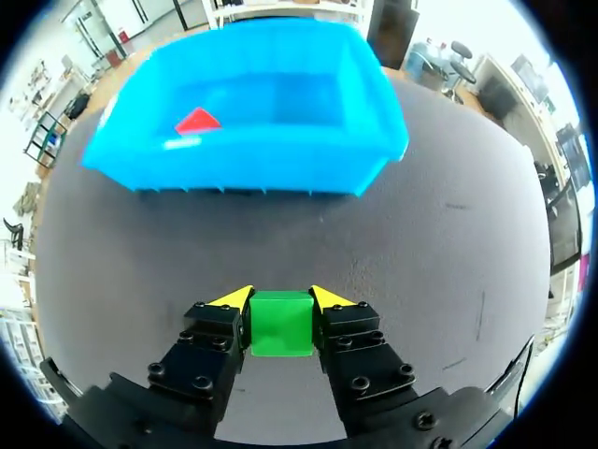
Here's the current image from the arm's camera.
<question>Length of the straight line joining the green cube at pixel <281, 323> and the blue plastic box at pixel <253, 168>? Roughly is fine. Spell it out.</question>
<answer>three inches</answer>
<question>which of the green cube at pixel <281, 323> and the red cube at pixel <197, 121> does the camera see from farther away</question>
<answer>the red cube</answer>
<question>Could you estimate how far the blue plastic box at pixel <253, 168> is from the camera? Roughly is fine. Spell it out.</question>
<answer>five inches</answer>
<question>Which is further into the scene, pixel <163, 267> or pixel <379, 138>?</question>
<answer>pixel <163, 267></answer>
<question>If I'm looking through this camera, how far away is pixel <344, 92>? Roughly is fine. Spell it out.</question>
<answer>six inches</answer>
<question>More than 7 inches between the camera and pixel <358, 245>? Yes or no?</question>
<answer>no</answer>
